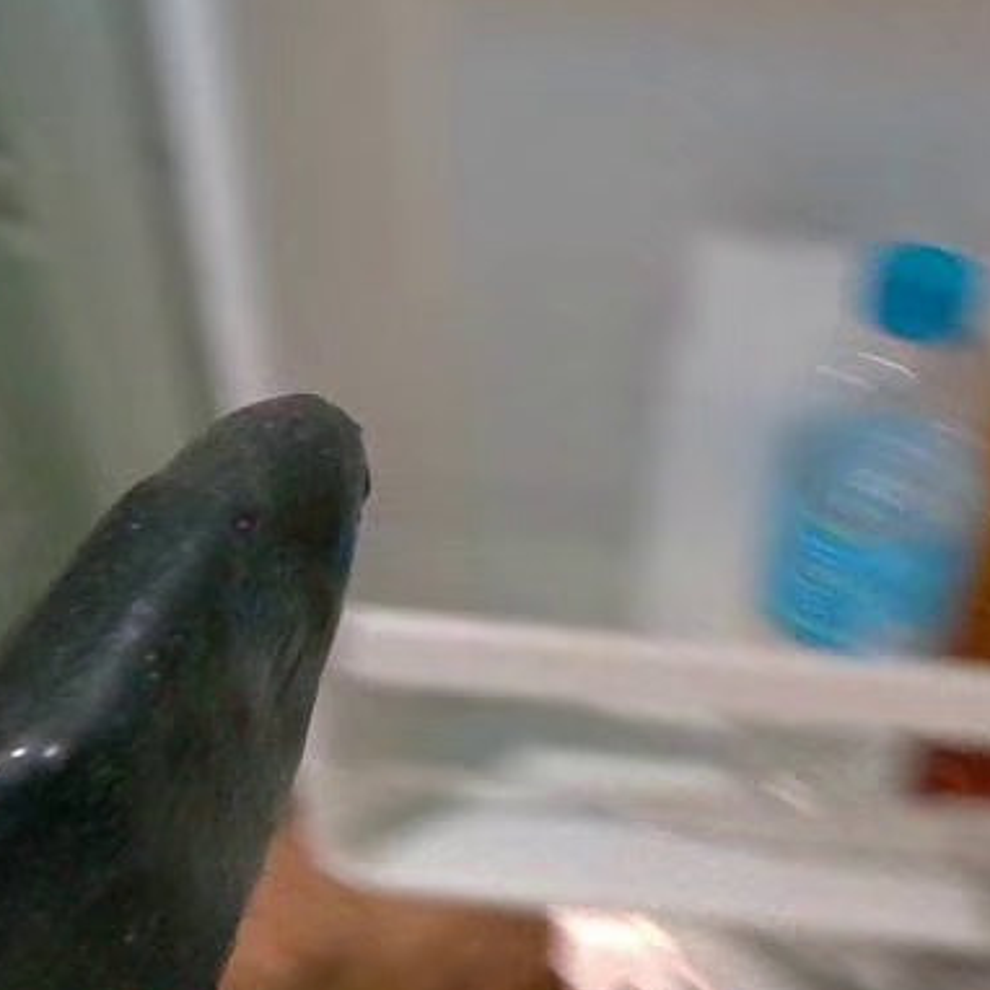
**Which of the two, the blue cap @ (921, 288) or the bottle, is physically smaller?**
The blue cap.

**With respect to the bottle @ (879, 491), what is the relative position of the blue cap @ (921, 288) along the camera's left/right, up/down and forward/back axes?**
0.002 m to the right, 0.054 m up and 0.036 m back.

